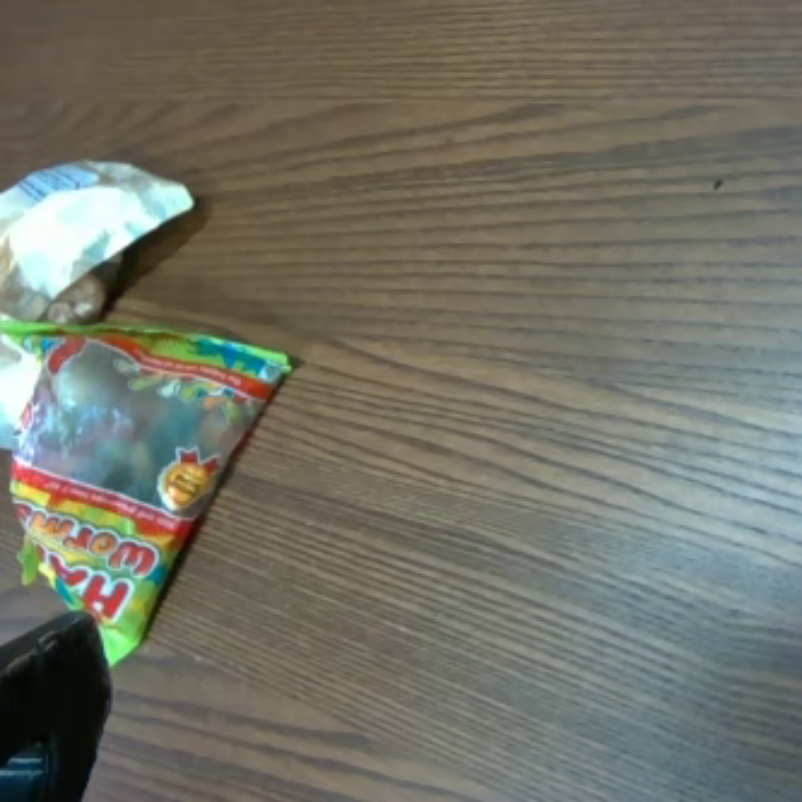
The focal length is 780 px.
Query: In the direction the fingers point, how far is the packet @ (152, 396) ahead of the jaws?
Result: Roughly 9.9 inches.
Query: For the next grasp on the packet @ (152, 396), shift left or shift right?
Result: Left.
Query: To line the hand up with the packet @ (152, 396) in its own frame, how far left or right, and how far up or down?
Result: Left 6.1 inches, down 3.6 inches.
